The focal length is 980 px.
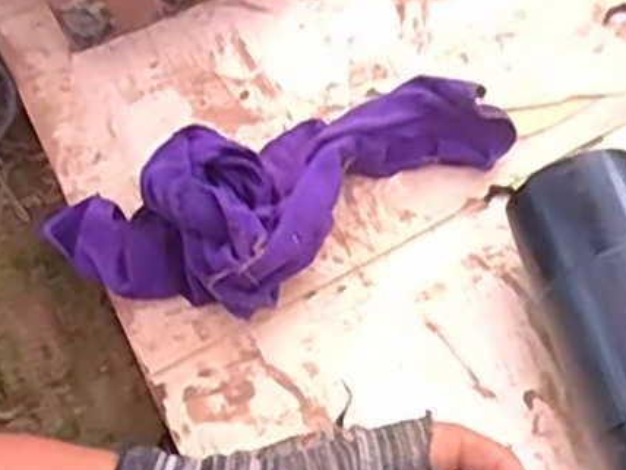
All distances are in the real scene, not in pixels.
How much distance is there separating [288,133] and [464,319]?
0.19 m

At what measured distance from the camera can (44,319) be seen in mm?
712

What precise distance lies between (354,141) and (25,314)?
0.27 metres

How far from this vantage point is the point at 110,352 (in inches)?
27.19

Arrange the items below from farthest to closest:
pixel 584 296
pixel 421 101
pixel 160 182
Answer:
pixel 421 101 > pixel 160 182 > pixel 584 296

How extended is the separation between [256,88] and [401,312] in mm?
222

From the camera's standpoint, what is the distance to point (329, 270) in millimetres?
672

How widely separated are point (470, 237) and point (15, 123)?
1.246 feet

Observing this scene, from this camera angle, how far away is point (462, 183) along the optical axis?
2.257 ft

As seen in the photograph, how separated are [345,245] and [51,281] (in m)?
0.23

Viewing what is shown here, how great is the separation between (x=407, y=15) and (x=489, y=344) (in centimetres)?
28.6

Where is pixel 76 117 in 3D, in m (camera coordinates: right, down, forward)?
(-0.186, -0.092, 0.772)

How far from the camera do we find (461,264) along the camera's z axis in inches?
25.96

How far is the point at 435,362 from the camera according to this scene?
0.63 metres

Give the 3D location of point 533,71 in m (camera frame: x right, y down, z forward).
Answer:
(0.164, -0.122, 0.725)

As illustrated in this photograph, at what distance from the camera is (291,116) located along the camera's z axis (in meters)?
0.74

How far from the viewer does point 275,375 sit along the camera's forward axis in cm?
64.2

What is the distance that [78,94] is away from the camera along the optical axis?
0.78 m

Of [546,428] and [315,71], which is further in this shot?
[315,71]

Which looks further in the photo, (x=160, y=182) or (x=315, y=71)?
(x=315, y=71)

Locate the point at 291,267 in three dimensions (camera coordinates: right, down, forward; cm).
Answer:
(-1.4, 2.1, 64.5)

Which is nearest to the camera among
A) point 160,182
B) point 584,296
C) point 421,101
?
point 584,296
